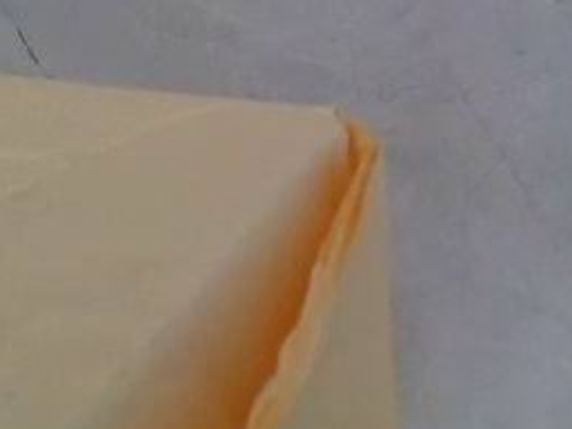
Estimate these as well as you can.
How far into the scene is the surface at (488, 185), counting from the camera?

Approx. 19.5 centimeters.

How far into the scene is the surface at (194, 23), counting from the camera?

Approx. 20.5 centimeters.

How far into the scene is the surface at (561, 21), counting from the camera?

Approx. 19.9 centimeters.

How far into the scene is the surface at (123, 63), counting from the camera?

Approx. 20.5 centimeters.

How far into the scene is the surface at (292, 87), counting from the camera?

Approx. 20.2 centimeters.

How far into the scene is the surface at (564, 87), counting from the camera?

Approx. 19.7 centimeters.

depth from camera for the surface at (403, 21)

Approx. 20.2 centimeters.

